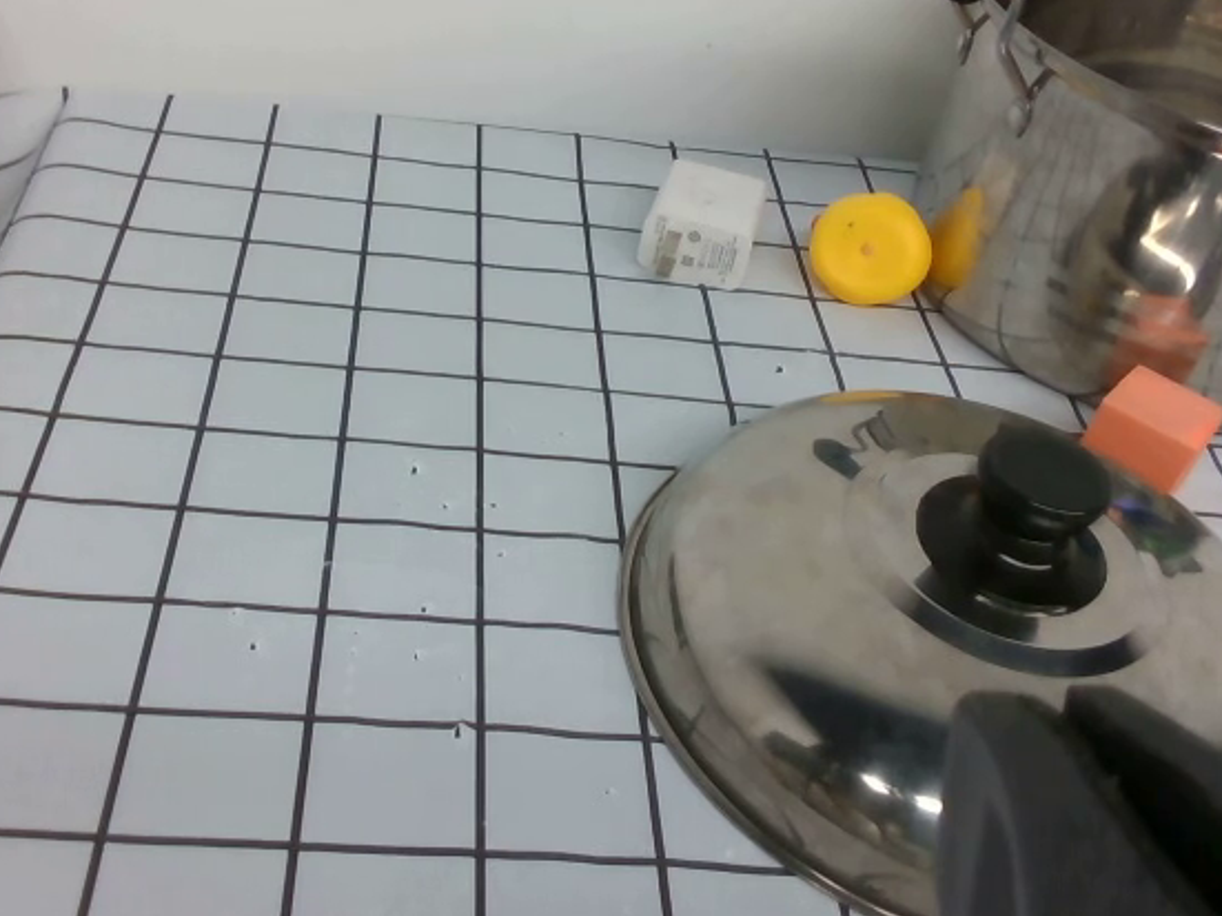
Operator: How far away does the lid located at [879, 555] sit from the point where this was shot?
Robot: 378 millimeters.
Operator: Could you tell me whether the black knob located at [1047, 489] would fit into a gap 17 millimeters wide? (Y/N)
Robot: N.
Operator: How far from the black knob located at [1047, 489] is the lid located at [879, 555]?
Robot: 48 millimeters.
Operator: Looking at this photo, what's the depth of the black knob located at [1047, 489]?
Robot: 360 millimeters.
